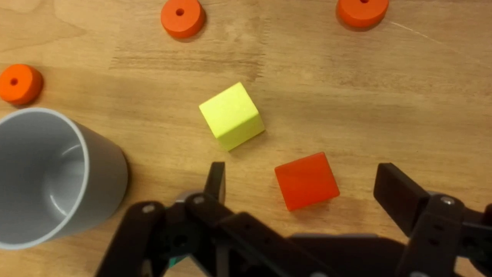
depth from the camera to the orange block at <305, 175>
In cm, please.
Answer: 17.2 centimeters
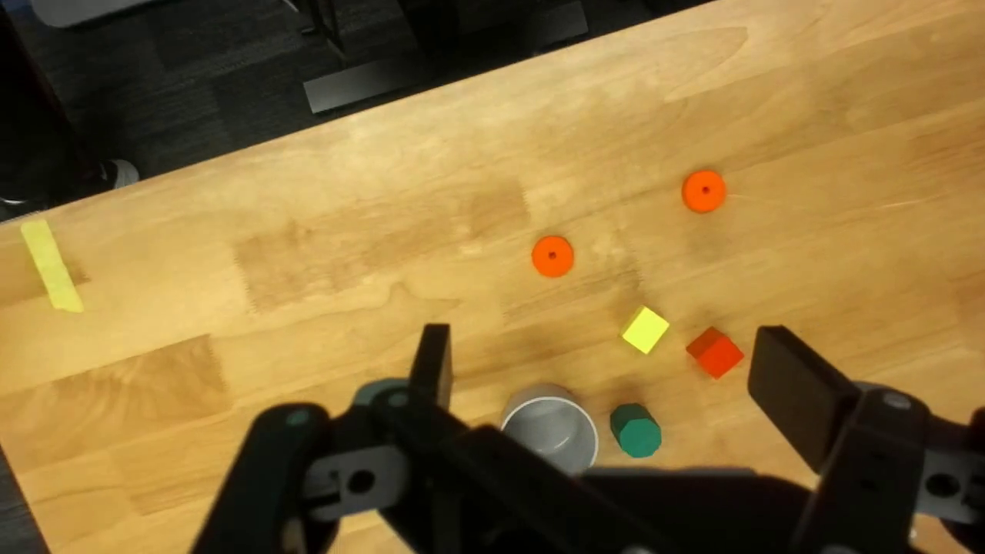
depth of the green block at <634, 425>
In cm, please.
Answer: 50.1 centimeters
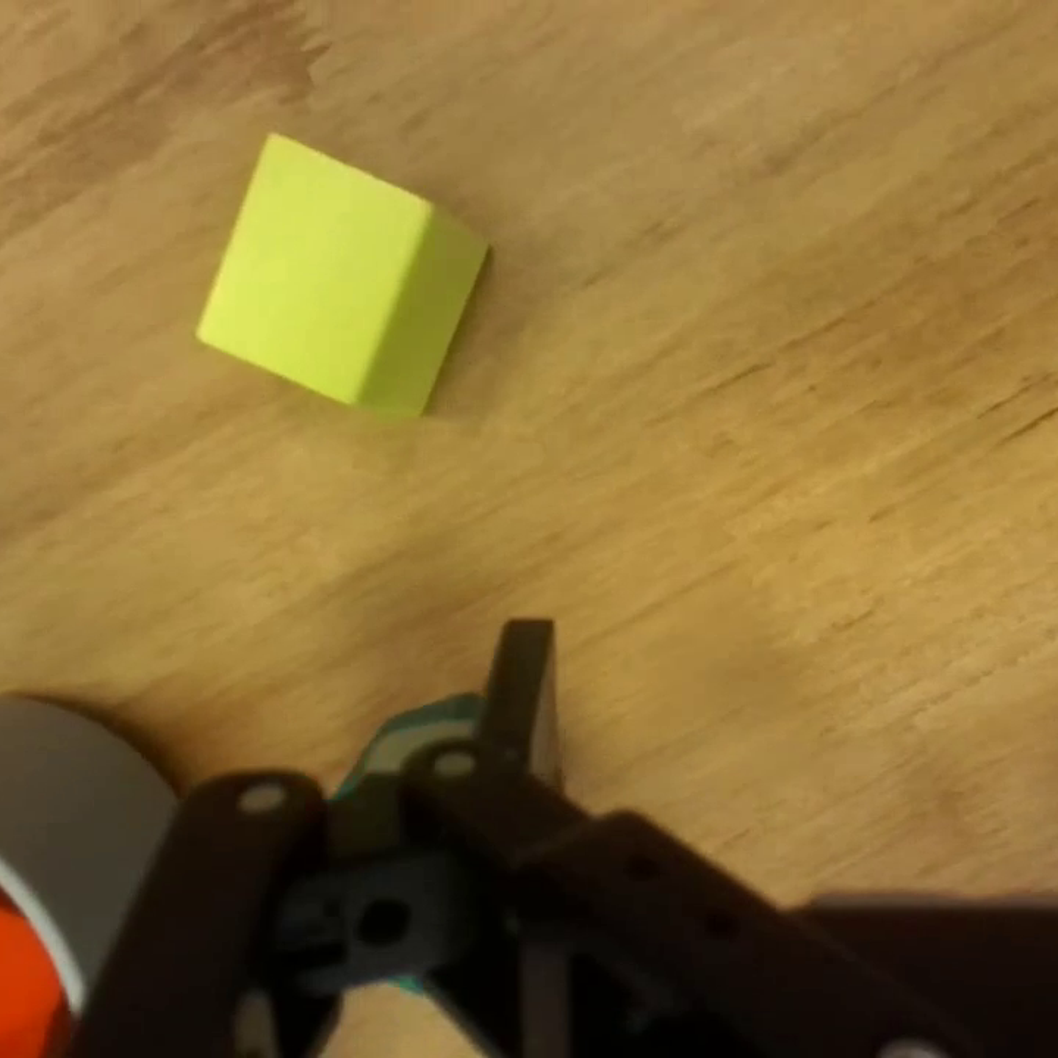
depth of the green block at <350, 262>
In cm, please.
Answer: 16.7 centimeters
